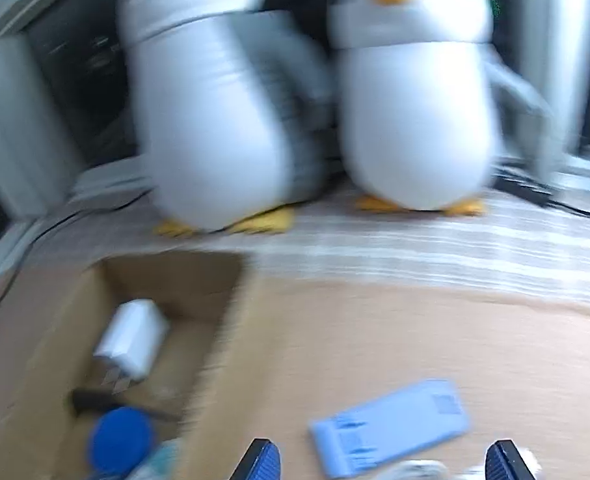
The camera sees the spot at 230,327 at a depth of 201mm.
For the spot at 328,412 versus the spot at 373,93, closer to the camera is the spot at 328,412.
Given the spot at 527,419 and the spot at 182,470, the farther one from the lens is the spot at 527,419.
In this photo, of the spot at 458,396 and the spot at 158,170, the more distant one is the spot at 158,170.
